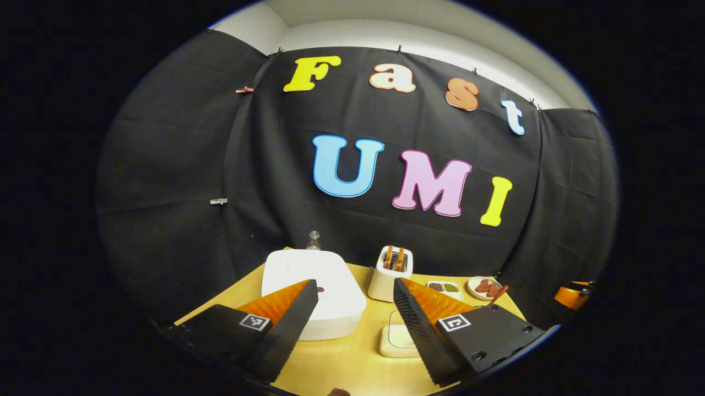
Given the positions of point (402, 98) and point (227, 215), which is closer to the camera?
point (402, 98)

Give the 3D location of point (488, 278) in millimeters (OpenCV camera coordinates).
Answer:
(680, 439, 615)

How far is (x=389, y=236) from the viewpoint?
807 millimetres

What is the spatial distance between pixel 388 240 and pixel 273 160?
71.1 cm

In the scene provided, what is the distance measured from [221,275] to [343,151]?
105.5cm

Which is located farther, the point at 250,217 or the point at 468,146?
the point at 250,217

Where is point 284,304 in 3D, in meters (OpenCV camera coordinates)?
(-0.045, 0.074, 0.088)

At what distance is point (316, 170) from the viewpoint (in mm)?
796

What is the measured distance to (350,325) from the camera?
0.294 m

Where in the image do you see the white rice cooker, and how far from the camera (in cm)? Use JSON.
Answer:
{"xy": [328, 273], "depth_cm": 48.2}

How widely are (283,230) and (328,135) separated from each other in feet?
1.911

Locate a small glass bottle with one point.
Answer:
(314, 239)

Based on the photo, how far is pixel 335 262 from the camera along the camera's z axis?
52.4 cm

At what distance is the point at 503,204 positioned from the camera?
681 mm

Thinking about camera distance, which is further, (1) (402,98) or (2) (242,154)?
(2) (242,154)

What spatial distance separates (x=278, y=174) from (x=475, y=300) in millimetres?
1119

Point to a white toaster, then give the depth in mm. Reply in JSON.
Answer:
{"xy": [388, 274], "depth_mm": 496}

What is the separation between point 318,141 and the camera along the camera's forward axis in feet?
2.541

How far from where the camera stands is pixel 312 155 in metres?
0.789

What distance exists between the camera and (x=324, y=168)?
79.1 centimetres
